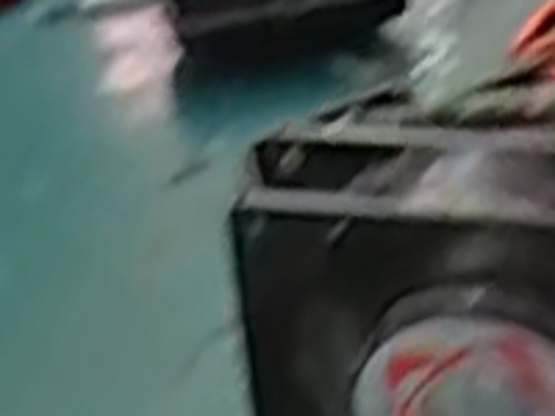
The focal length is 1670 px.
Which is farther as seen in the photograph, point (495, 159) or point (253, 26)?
point (253, 26)

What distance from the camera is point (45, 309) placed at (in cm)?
59.9

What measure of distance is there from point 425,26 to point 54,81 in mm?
173

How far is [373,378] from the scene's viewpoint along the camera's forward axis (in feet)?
1.387

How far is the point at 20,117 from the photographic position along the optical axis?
0.699m

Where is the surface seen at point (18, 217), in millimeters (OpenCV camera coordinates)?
(-102, 4, 652)

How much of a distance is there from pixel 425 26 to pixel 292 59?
0.073 meters

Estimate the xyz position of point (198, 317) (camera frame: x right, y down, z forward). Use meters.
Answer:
(-0.027, 0.037, 0.561)

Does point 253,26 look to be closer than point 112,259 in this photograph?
No

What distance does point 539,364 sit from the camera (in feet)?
1.336

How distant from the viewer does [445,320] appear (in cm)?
41.2

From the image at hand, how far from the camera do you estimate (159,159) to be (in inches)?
27.59

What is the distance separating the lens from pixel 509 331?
1.332 feet

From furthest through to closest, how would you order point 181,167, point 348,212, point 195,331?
point 181,167 → point 195,331 → point 348,212

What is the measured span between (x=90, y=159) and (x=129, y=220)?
56 mm

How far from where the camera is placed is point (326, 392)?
1.445ft

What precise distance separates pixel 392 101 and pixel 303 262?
0.676 ft

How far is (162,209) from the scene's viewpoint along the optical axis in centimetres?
64.9

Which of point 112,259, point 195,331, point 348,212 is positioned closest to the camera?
point 348,212

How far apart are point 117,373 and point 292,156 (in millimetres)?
152

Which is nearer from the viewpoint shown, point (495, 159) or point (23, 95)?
point (495, 159)

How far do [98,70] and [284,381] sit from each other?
1.032ft

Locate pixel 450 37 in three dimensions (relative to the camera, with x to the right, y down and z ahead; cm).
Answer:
(7.8, -7.7, 75.9)
